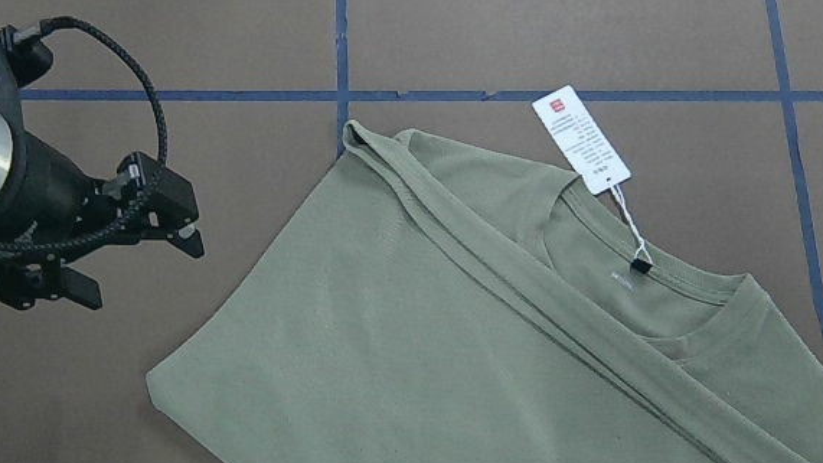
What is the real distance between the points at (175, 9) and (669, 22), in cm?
45.6
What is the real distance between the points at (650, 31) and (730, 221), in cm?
19.4
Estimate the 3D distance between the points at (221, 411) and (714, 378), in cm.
39.2
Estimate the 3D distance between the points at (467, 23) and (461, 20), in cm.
0.6
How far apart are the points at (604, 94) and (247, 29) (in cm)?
32.9
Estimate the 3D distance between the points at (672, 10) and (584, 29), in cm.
8.4
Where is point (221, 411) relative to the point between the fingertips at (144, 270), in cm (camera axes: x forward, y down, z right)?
6.1, 11.1, 4.5
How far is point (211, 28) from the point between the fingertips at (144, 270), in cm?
30.1
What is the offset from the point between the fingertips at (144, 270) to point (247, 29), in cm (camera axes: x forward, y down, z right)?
21.6, -21.0, 4.7
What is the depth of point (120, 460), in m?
0.788
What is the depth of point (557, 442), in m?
0.786
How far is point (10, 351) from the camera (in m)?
0.817
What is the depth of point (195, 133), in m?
0.888
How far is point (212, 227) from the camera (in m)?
0.854
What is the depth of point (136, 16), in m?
0.931
